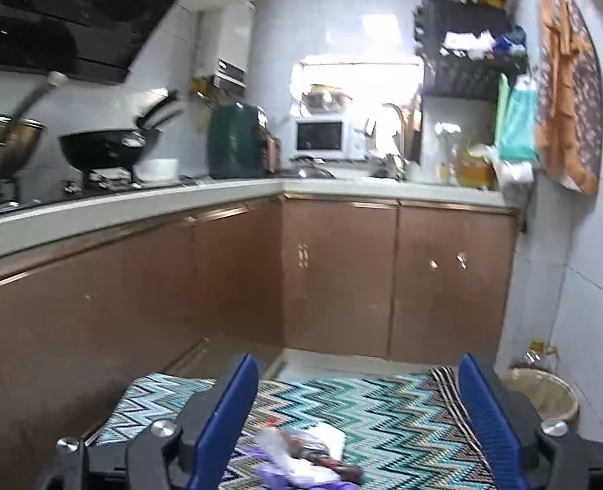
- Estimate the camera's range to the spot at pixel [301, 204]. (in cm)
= 137.6
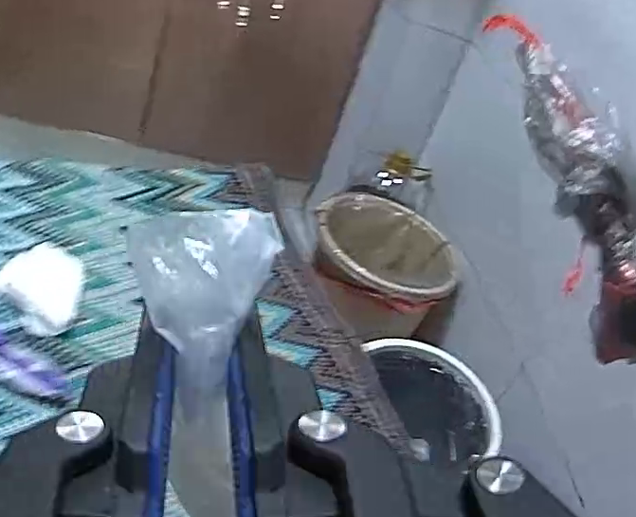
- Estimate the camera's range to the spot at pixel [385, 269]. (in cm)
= 117.5
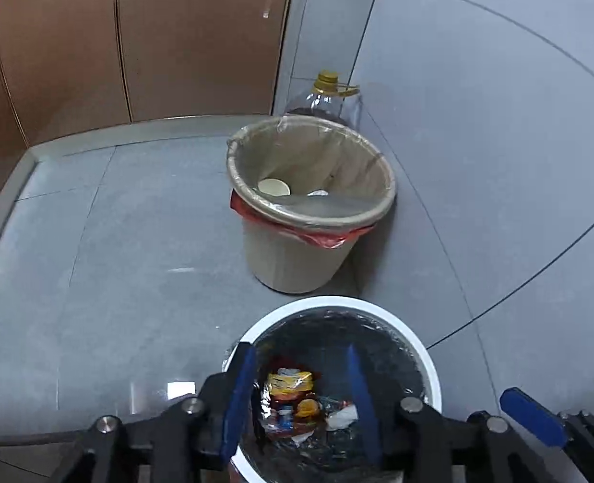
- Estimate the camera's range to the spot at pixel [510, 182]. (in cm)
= 24.4
